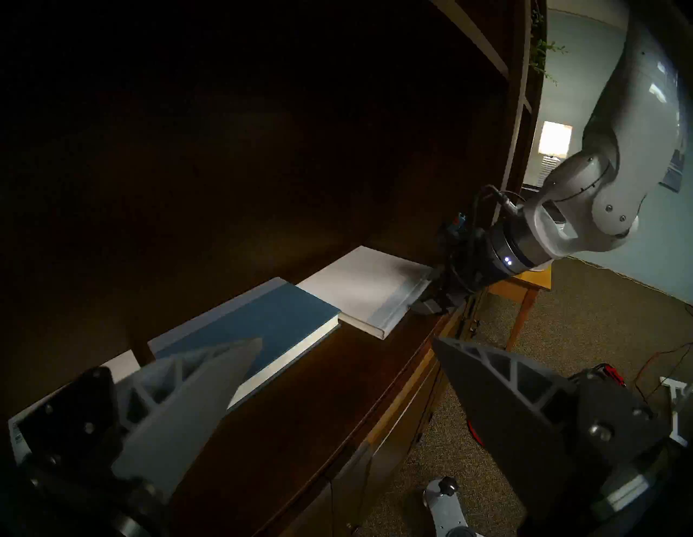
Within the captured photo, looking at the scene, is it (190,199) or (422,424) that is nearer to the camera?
(190,199)

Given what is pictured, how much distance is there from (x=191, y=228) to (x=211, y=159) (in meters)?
0.10

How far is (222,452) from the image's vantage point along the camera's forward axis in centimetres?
24.9

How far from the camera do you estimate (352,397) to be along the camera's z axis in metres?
0.32

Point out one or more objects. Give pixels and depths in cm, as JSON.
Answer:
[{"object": "blue book", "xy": [277, 319], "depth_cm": 39.4}]

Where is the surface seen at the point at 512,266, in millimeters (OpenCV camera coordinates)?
(209, -4, 314)

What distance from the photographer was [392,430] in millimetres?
354

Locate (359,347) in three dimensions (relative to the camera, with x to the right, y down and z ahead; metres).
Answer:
(0.022, 0.117, 0.391)

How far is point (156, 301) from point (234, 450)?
0.725 feet

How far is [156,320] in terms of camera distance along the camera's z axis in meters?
0.34

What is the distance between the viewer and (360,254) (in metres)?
0.61

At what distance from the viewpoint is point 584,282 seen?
6.728ft

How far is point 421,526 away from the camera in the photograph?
698mm

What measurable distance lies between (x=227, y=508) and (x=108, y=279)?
0.937 feet

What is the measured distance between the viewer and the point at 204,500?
20.3 centimetres

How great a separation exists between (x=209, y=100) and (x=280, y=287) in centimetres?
30.4

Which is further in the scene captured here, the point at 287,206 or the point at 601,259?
the point at 601,259

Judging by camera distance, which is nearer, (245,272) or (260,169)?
(260,169)
